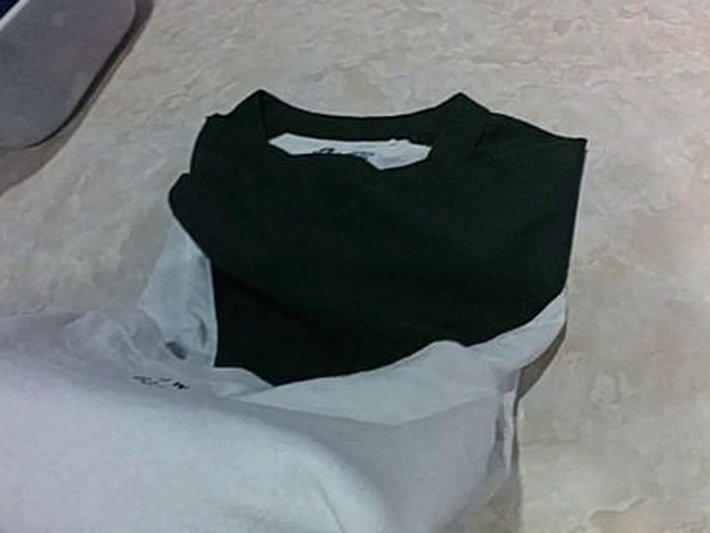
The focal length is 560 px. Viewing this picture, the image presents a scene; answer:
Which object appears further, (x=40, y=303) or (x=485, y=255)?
(x=40, y=303)

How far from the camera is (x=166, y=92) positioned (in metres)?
0.49

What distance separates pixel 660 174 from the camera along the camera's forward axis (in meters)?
0.33

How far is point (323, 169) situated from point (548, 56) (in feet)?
0.65

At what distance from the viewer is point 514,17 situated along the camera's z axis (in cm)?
42.3

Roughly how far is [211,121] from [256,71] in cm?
7.4

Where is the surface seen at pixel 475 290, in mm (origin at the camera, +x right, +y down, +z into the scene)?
(69, 13, 314)

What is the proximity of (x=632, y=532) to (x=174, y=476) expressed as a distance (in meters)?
0.25

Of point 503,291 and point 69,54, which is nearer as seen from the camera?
point 503,291

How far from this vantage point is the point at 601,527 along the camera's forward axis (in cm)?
25.1

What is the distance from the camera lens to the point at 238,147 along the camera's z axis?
409mm

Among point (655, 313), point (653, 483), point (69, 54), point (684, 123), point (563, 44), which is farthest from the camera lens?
point (69, 54)

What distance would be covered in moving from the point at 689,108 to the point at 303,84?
30.4cm

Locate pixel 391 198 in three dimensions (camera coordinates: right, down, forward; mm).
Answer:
(23, -43, 356)

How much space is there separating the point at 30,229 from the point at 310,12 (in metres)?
0.33

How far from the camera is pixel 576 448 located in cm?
27.4

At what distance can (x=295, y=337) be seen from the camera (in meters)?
0.33

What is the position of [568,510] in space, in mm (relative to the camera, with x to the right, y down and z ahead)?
(112, 128, 260)

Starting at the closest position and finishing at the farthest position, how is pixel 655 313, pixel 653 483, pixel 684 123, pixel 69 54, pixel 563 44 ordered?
pixel 653 483 < pixel 655 313 < pixel 684 123 < pixel 563 44 < pixel 69 54

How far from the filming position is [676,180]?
324 mm

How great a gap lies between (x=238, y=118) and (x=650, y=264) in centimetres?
31.8

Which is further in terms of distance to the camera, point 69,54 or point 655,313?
point 69,54

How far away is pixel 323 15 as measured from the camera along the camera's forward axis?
482 millimetres
